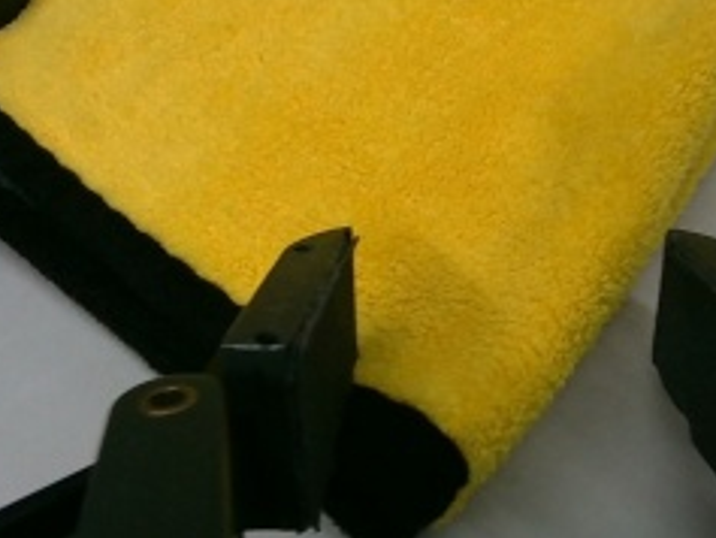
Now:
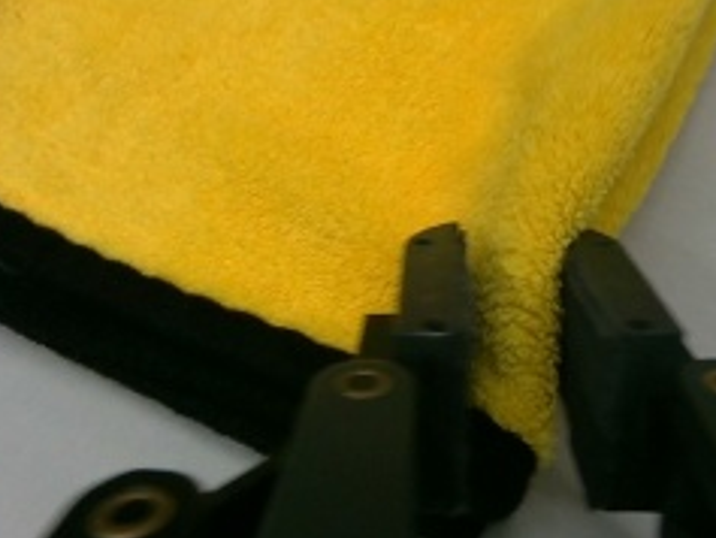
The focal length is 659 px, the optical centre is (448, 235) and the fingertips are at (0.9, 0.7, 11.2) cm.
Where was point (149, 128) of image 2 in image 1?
[183, 91]
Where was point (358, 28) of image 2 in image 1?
[395, 15]
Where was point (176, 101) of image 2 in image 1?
[213, 69]
